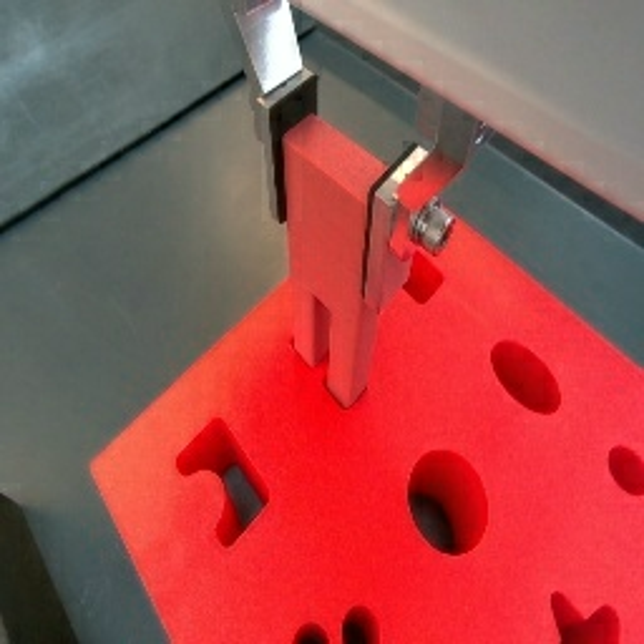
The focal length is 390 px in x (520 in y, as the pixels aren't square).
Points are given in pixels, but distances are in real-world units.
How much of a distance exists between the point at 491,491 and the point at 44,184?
1.174ft

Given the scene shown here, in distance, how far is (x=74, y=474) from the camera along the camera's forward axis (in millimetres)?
227

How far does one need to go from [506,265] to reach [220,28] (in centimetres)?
32.4

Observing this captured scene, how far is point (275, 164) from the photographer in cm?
13.4

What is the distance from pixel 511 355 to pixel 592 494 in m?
0.061

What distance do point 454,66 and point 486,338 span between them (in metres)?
0.158

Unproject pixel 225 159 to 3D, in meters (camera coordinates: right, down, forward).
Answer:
(-0.079, -0.107, 0.346)

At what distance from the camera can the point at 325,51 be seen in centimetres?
43.0

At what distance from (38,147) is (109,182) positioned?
54mm

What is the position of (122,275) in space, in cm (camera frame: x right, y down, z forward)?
(-14.3, -2.6, 28.9)

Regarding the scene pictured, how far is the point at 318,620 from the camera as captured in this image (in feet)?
0.503

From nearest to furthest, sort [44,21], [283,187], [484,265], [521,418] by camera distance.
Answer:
[283,187] < [521,418] < [484,265] < [44,21]

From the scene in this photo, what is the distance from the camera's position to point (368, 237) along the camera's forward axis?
0.121 m

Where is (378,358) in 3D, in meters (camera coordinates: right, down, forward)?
(0.033, 0.014, 0.204)

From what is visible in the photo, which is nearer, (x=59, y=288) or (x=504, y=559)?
(x=504, y=559)

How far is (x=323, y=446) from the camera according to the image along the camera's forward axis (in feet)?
0.603

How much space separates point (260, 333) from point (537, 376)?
15.0cm

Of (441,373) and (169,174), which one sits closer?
(441,373)

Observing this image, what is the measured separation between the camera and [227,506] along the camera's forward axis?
0.179 metres

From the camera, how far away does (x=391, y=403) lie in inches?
7.62

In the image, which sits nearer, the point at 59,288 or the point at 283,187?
the point at 283,187

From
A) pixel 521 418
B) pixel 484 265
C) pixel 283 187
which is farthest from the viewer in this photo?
pixel 484 265

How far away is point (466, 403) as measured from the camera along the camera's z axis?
0.194 metres
